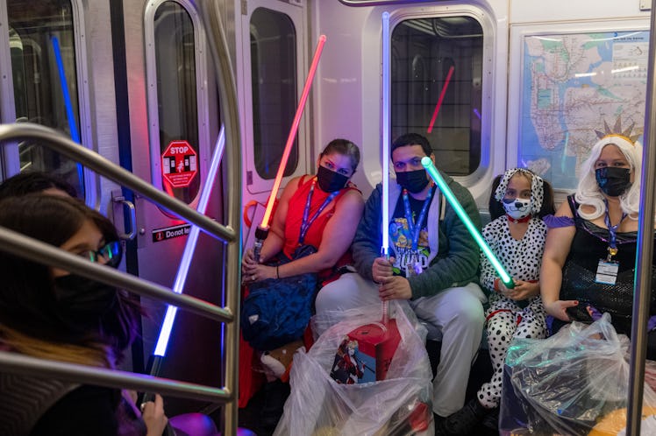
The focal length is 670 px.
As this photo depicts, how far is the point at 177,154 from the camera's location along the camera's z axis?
11.3ft

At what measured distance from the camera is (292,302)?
3.64 m

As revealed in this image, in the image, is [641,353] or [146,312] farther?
[146,312]

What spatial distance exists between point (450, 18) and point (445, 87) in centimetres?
42

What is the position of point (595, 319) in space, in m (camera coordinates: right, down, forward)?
(1.25, 0.48, 3.13)

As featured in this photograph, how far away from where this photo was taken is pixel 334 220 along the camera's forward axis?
3.92m

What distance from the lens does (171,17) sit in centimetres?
335

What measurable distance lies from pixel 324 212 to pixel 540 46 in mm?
1605

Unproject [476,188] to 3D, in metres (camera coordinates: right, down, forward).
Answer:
(0.94, -0.19, 4.23)

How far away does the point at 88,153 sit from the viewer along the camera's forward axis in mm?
840

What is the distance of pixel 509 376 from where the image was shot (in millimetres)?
2912

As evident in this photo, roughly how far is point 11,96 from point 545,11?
2924 millimetres

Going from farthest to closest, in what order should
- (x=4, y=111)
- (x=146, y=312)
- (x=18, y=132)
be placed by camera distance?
1. (x=4, y=111)
2. (x=146, y=312)
3. (x=18, y=132)

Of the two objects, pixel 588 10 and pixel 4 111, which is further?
pixel 588 10

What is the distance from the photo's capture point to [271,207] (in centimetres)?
385

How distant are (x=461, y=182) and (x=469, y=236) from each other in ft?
2.32

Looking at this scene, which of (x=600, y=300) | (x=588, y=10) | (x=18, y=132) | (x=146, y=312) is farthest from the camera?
(x=588, y=10)

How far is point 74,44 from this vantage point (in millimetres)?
2857

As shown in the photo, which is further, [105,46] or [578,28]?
[578,28]

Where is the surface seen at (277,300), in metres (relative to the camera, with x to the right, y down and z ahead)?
(-0.27, 0.45, 3.60)

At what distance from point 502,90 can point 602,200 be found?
1.11m

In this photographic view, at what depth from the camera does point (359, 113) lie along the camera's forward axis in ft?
14.7

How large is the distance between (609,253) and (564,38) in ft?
4.67
